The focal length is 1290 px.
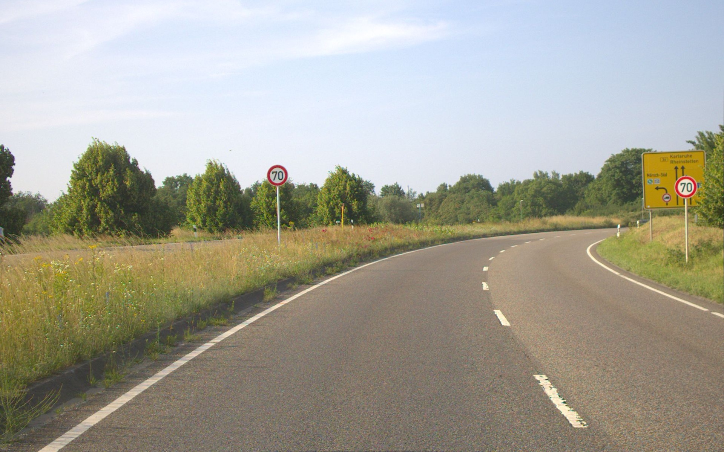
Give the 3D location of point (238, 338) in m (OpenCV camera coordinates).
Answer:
(-1.52, 1.46, 16.19)

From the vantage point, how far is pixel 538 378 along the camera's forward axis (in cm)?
1261

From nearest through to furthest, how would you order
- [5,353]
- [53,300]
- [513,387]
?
[5,353]
[513,387]
[53,300]

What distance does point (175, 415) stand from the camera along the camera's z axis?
1004 centimetres

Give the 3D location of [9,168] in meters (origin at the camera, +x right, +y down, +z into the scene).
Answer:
(-18.38, -2.78, 67.79)

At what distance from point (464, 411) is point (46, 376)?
3.40 metres

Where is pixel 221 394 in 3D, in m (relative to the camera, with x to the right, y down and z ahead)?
(-1.19, 1.49, 11.20)

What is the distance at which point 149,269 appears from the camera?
68.7 ft

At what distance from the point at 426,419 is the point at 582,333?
25.1ft

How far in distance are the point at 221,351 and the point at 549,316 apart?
741 centimetres

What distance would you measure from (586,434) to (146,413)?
3.39m

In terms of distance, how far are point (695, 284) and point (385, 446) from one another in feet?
65.6

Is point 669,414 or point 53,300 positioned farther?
point 53,300

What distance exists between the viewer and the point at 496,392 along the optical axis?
11597 millimetres

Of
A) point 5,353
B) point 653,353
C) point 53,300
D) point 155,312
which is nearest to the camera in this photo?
point 5,353

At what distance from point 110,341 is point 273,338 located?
11.7 feet

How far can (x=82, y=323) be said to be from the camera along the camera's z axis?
13.2 m

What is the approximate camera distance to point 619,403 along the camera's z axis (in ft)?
35.8

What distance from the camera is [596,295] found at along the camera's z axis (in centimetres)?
2548

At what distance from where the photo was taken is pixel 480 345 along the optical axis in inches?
611

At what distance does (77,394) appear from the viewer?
35.4ft

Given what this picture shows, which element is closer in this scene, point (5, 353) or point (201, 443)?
point (201, 443)

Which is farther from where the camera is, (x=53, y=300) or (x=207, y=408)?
(x=53, y=300)
